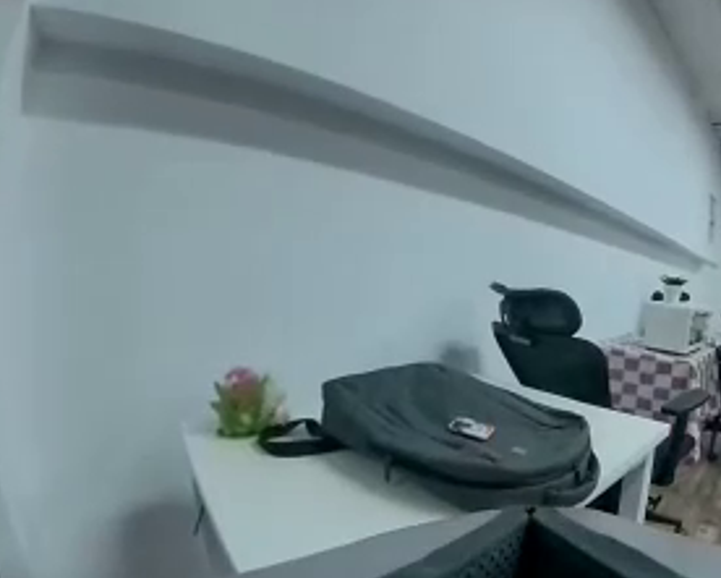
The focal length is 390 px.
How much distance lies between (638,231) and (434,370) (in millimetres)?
2172

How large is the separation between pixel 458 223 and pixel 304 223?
21.91 inches

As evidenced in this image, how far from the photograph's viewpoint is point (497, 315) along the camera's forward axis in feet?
4.852

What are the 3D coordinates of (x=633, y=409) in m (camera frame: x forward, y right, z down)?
(1.636, 1.365, 0.639)

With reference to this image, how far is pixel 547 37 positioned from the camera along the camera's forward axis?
1321mm

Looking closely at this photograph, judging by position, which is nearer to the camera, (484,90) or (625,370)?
(484,90)

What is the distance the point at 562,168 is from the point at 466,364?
891 mm

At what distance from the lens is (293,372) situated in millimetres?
1065

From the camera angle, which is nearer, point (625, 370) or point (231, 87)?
point (231, 87)

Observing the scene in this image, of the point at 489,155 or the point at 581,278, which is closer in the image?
the point at 489,155

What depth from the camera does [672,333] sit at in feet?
5.038

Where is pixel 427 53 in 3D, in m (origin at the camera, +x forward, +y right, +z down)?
(1.033, 0.144, -0.660)

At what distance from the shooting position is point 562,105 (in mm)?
1406

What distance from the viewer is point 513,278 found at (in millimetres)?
1519

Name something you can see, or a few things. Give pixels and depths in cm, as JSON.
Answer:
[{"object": "bag", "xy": [458, 430], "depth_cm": 60.6}]

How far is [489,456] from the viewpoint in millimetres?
469

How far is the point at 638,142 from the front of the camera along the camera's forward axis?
185.8 cm

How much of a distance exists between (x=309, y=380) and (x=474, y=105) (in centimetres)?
93.6
